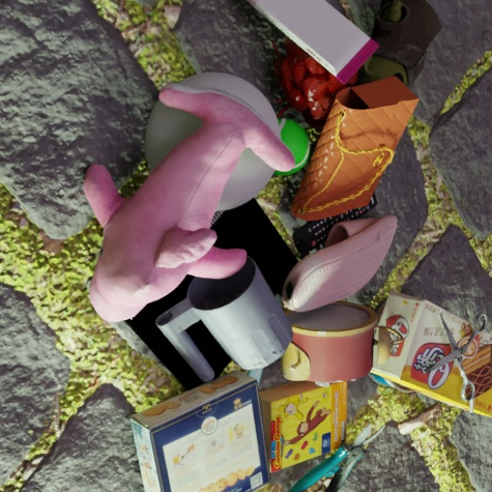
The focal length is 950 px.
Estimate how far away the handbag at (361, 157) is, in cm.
110.9
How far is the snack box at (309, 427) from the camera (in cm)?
118.6
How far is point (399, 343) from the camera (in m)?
1.28
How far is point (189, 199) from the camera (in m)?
0.87
